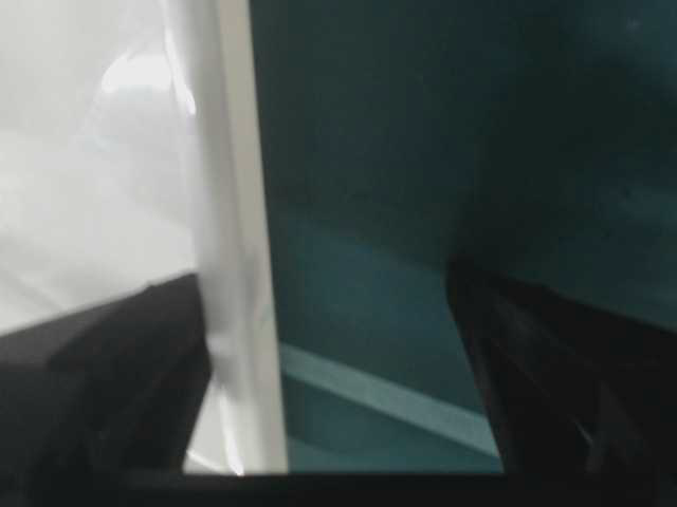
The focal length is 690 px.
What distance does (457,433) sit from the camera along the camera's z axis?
184mm

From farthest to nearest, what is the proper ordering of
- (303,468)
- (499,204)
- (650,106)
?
(303,468)
(499,204)
(650,106)

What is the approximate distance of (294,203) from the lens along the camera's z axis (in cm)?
17.4

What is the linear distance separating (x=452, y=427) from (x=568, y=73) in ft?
0.32

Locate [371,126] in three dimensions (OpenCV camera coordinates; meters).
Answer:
(0.008, -0.030, 0.151)

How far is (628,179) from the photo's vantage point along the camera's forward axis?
12.8 cm

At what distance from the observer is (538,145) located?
5.29 inches

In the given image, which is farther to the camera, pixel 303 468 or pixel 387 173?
pixel 303 468

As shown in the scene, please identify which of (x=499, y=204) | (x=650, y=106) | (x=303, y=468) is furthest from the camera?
(x=303, y=468)

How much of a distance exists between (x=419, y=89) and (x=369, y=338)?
6.8 cm

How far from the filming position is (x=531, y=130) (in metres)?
0.13

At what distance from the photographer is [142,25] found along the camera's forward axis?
0.17 metres

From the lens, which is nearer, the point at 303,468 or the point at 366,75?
the point at 366,75

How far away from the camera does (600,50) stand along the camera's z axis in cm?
12.0

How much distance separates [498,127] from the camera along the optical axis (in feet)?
0.45

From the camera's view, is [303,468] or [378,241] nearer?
[378,241]

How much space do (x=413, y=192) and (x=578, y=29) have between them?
49 mm

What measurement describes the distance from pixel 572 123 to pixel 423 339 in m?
0.07

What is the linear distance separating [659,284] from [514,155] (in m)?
0.04

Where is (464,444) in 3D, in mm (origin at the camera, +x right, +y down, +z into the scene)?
(35, 49, 186)

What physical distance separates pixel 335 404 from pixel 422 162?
8.4cm

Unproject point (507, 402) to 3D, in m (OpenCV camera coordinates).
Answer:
(0.034, 0.028, 0.135)

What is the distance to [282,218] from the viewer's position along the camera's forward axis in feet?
0.59
